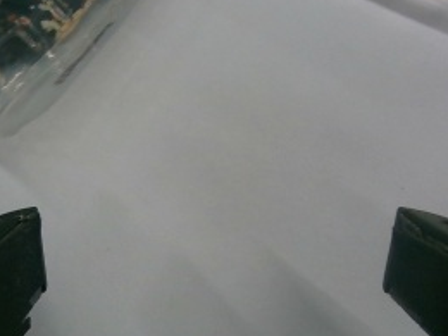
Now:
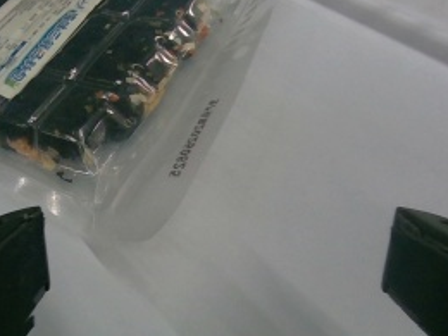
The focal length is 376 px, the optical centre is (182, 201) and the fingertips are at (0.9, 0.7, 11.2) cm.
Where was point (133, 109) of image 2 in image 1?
[44, 34]
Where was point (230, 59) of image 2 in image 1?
out of view
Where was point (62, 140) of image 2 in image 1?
out of view
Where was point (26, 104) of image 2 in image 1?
out of view
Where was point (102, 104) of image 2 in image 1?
[12, 26]
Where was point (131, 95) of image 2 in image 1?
[43, 21]
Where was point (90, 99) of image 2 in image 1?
[2, 21]
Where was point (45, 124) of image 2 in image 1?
out of view
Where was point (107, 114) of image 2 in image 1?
[15, 35]
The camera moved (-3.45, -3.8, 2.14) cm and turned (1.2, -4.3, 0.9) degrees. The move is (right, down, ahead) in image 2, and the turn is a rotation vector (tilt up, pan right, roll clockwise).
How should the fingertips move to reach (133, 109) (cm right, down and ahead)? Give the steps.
In image 1: (44, 34)
Lens distortion: small
Without the rotation = (44, 34) rotated by (-1.2, 4.3, -0.9) degrees = (74, 49)
Disparity in y = 49 - 109 = -60 px
Pixels from centre = 49 - 201 = -152 px
Depth = (focal length * move down - pixels from centre * move ahead) / disparity = (376 * (-3.8) - (-152) * 2.14) / (-60) = (-1428.8 - (-325.28)) / (-60) = -1103.52 / (-60) = 18.4 cm
Right of the camera = (x - centre x) * depth / focal length = (133 - 182) * 18.4 / 376 = -2.4 cm
Down from the camera = (y - centre y) * depth / focal length = (109 - 201) * 18.4 / 376 = -4.5 cm
Offset = (right, down, depth) - fingertips = (-2.4, -4.5, 18.4) - (0.9, 0.7, 11.2) = (-3.3, -5.2, 7.2) cm
Between the fingers? no
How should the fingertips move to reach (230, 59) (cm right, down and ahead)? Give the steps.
In image 1: out of view, so can't triangulate
Estimated depth ~ 20.9 cm
Right of the camera = (x - centre x) * depth / focal length = (230 - 182) * 20.9 / 376 = 2.7 cm
Down from the camera = (y - centre y) * depth / focal length = (59 - 201) * 20.9 / 376 = -7.9 cm
Offset = (right, down, depth) - fingertips = (2.7, -7.9, 20.9) - (0.9, 0.7, 11.2) = (1.8, -8.6, 9.7) cm
Between the fingers? no
